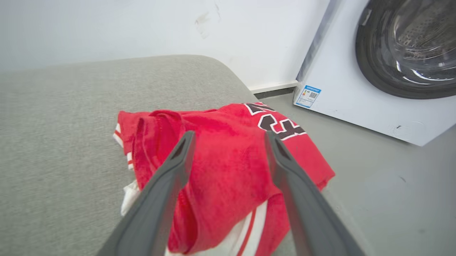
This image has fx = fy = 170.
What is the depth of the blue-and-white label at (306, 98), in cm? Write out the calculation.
Physical size ≈ 9.9 cm
Edges: (302, 106), (313, 87)
Apparent size = sqrt((313 - 302)^2 + (106 - 87)^2) = 22 px
Depth = focal length * physical size / apparent size = 170 * 9.9 / 22 = 76.5 cm
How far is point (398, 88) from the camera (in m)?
0.651
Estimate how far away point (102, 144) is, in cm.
18.5
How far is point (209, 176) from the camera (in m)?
0.141
